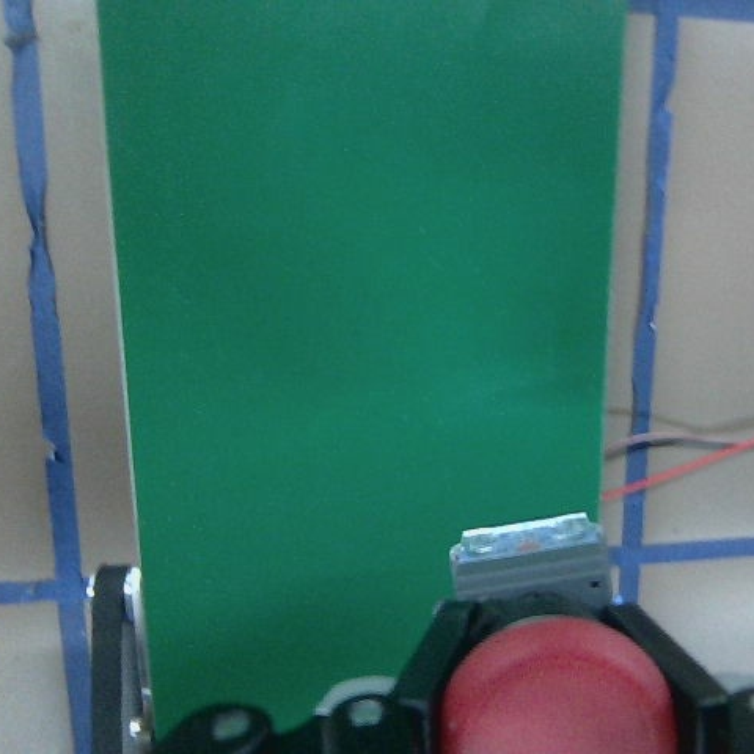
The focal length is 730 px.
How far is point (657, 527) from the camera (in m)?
0.329
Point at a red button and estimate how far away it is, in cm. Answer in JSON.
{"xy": [556, 706], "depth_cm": 12.3}
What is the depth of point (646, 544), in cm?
33.0
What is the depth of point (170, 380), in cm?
21.6
